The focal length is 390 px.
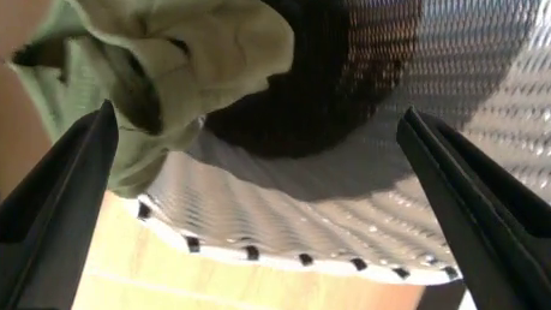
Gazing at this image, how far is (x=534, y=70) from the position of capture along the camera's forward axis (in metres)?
0.467

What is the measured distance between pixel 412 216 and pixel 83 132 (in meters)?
0.323

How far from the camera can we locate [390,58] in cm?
68.2

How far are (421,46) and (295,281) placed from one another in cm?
49.3

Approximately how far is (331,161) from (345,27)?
0.327 metres

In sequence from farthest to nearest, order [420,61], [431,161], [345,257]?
[420,61] > [345,257] > [431,161]

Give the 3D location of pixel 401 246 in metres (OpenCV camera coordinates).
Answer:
(0.096, 0.071, 0.317)

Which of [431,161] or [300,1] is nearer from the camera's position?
[431,161]

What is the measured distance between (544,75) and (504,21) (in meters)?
0.113

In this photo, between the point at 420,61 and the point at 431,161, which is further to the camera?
the point at 420,61

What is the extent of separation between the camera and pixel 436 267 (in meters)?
0.288

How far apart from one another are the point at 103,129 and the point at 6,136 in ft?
1.707

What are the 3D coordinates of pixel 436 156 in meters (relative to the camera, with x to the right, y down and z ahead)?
(0.058, 0.001, 0.150)

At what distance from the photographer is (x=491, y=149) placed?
1.395 ft

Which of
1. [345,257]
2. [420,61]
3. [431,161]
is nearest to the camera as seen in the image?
[431,161]

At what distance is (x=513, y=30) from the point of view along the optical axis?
20.29 inches

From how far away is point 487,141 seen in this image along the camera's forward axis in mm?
439

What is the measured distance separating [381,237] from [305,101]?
453 millimetres

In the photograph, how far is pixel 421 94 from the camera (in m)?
0.587

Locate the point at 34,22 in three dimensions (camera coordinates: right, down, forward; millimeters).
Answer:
(-350, -193, 521)

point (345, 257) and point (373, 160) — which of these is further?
point (373, 160)

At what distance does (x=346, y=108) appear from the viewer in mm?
698

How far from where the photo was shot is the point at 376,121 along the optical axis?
2.022 ft
